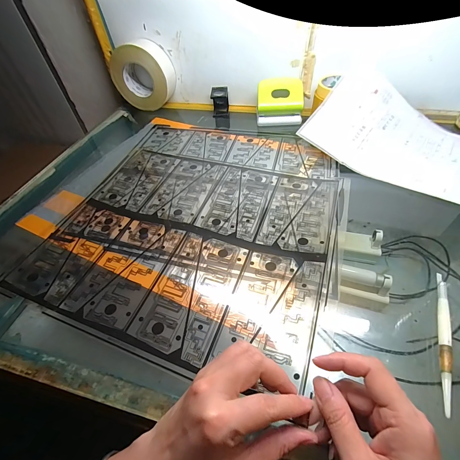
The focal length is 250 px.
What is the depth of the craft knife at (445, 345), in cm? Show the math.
Edges: (441, 275), (449, 418)
Physical span parallel to the image plane: about 14.3 cm
Apparent span = sqrt((449 - 441)^2 + (418 - 275)^2) = 143 px
Distance = focal length * physical span / apparent span = 250 * 14.3 / 143 = 25.0 cm
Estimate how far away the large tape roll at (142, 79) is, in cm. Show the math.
Edges: (142, 38), (142, 110)
Physical span parallel to the image plane: about 17.4 cm
Apparent span = 110 - 38 = 72 px
Distance = focal length * physical span / apparent span = 250 * 17.4 / 72 = 60.4 cm
